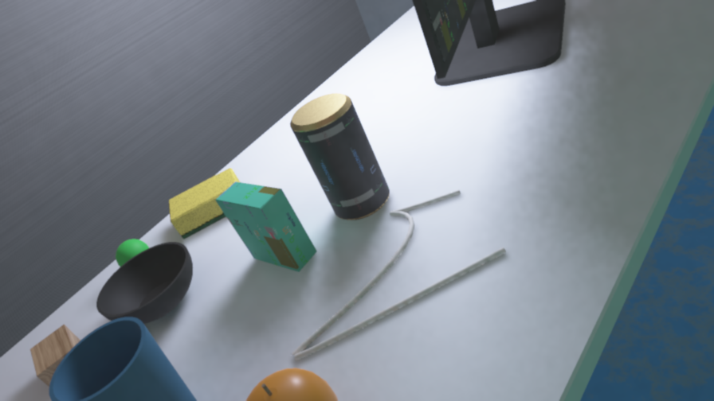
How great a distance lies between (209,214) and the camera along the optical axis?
671 mm

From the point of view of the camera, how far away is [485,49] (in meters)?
0.760

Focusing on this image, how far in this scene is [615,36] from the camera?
671 millimetres

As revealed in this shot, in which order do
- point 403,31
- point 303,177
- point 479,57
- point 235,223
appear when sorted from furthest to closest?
point 403,31 → point 479,57 → point 303,177 → point 235,223

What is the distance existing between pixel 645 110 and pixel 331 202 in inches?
12.97

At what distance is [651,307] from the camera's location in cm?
130.2

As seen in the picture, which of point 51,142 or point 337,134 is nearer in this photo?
point 337,134

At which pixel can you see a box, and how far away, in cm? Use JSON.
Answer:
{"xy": [267, 224], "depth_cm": 50.3}

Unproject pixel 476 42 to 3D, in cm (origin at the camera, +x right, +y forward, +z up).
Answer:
(17.2, 76.8, 22.7)

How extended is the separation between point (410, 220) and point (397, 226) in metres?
0.017

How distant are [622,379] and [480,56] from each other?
0.856 meters

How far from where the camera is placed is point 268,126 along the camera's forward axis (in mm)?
1184

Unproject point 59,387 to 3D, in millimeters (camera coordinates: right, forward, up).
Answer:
(-204, 366, -128)

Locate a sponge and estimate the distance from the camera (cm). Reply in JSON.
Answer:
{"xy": [200, 204], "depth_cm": 66.3}

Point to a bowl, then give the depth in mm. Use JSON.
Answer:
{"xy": [147, 284], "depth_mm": 605}

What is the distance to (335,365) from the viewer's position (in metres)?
0.425

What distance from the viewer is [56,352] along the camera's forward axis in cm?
53.1

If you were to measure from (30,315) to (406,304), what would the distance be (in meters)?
0.735

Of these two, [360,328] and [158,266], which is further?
[158,266]

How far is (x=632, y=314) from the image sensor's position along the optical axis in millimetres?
1306
